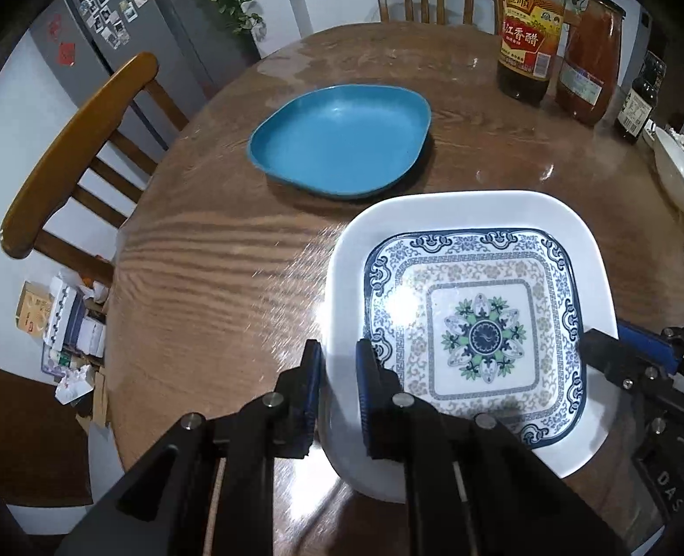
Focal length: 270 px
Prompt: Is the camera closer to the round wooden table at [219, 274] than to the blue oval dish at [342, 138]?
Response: yes

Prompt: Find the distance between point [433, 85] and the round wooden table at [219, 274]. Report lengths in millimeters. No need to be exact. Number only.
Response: 276

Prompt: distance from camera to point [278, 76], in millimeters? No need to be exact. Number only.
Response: 284

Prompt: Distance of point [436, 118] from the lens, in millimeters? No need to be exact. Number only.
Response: 197

